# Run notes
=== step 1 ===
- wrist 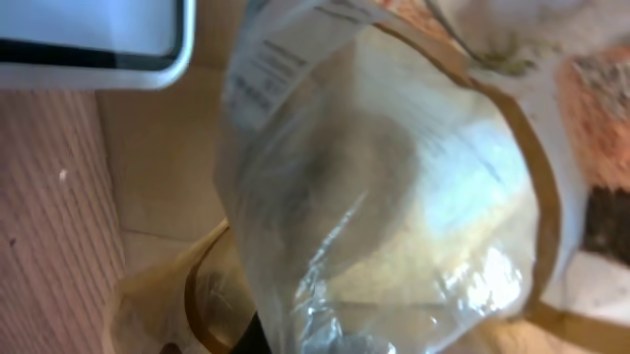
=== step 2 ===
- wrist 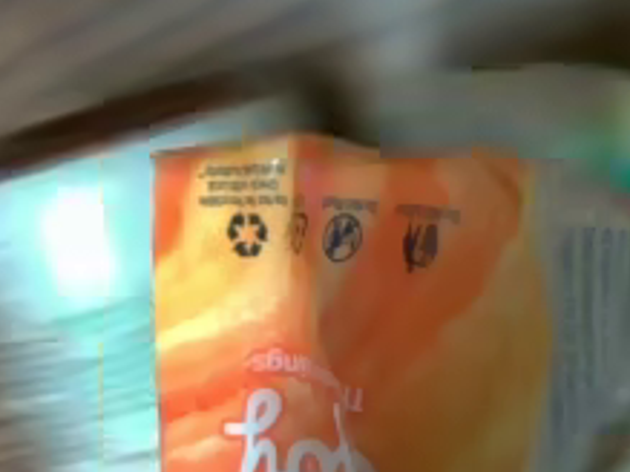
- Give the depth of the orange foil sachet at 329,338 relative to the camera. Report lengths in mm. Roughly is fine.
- I'd estimate 88 mm.
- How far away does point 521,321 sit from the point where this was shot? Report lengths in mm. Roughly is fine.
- Close to 87 mm.
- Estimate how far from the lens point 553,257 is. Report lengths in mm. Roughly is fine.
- 89 mm, roughly.
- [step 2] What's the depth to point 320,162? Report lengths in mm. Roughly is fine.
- 95 mm or so.
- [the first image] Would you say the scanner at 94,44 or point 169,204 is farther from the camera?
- Point 169,204 is deeper.
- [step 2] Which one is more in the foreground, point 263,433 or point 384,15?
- point 263,433
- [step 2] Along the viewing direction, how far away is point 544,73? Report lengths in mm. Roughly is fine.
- 181 mm.
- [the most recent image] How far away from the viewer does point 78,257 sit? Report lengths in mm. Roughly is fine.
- About 151 mm.
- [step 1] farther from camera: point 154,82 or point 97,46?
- The farther one is point 154,82.
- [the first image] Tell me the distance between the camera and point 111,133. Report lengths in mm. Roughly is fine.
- 221 mm or so.
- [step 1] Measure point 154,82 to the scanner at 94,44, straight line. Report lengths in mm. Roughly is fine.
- Somewhere around 26 mm.
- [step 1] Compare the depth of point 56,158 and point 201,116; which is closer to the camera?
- Point 56,158 is the nearer one.
